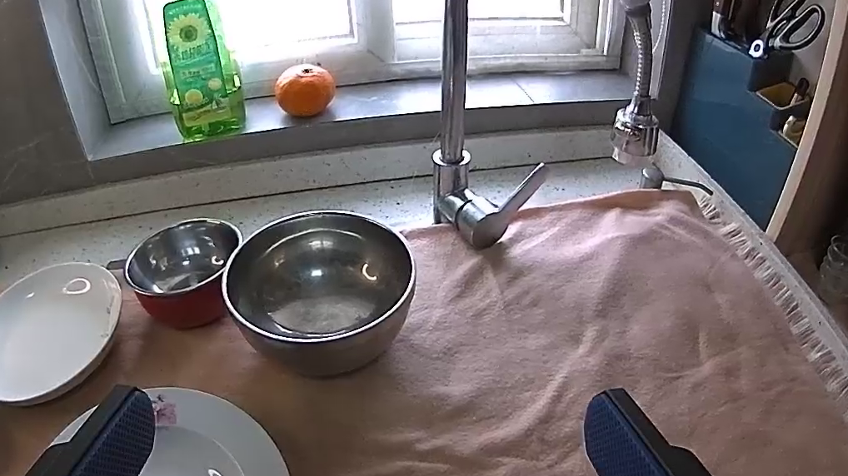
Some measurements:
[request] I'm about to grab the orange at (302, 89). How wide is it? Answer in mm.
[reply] About 75 mm, judging by the image.
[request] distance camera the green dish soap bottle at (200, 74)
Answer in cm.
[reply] 55.4 cm or so.
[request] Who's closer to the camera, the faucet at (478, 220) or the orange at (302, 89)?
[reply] The faucet is closer.
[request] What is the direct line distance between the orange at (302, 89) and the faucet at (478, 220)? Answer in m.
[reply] Approximately 0.280 m.
